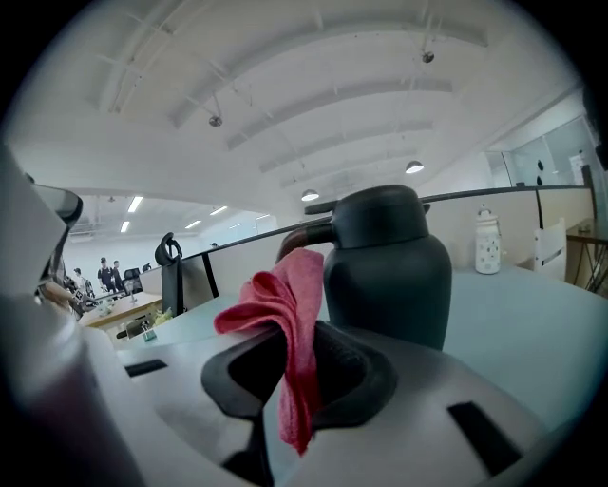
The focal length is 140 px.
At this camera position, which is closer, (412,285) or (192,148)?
(412,285)

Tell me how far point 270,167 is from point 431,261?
505.0 cm

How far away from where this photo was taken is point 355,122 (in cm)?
286.7

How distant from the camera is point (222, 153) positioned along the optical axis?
9.517 ft

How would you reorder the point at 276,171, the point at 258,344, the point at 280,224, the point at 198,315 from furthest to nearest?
the point at 280,224
the point at 276,171
the point at 198,315
the point at 258,344

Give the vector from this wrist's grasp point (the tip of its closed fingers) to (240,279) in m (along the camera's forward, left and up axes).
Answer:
(0.545, 0.291, -0.094)

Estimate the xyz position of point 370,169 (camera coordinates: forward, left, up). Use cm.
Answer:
(485.2, -262.1, 306.5)

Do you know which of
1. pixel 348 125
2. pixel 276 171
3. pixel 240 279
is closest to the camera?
pixel 240 279

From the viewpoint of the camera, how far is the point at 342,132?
324.6 cm

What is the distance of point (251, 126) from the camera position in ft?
8.149

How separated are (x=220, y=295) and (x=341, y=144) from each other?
457.2 centimetres

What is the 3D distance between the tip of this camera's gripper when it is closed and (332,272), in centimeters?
4.8

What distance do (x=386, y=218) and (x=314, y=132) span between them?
14.104 ft

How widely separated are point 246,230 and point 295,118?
465.1 cm

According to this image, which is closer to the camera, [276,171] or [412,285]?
[412,285]

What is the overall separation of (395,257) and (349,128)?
459.6 centimetres

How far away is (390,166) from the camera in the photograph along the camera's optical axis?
4.605 meters

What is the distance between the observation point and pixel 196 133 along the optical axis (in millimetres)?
2032

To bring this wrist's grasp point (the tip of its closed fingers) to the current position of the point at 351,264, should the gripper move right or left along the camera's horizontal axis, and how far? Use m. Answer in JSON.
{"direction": "right", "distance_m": 0.046}

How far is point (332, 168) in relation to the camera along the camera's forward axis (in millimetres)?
4790

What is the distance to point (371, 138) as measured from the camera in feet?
10.907

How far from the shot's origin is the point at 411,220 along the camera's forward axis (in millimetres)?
96

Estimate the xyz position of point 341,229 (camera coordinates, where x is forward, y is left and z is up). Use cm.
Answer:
(12.6, -3.5, 1.7)

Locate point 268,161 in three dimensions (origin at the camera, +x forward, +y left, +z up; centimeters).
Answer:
(390.8, 104.3, 266.6)

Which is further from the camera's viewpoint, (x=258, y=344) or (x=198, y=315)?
(x=198, y=315)

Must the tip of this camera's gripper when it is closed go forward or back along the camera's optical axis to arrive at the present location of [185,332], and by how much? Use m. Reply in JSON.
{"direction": "forward", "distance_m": 0.239}

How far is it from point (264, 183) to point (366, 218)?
17.475 feet
